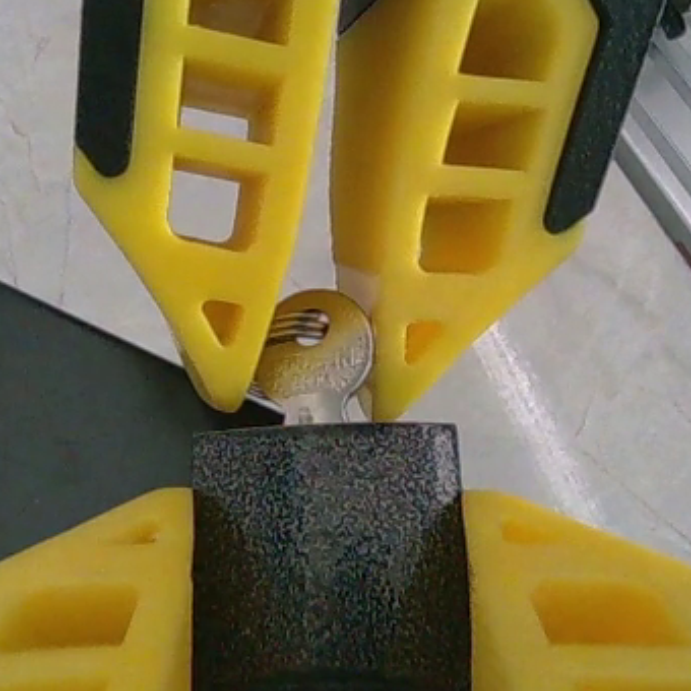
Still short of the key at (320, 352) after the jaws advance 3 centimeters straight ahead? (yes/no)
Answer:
no
